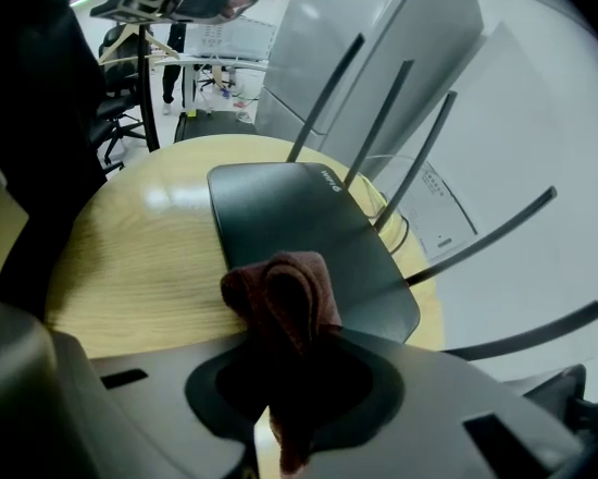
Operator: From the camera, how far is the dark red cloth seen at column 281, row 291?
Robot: Estimated at 90mm.
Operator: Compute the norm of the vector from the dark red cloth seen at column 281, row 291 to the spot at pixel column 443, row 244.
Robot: ~564mm
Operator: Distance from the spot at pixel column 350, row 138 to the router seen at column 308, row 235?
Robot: Around 598mm.
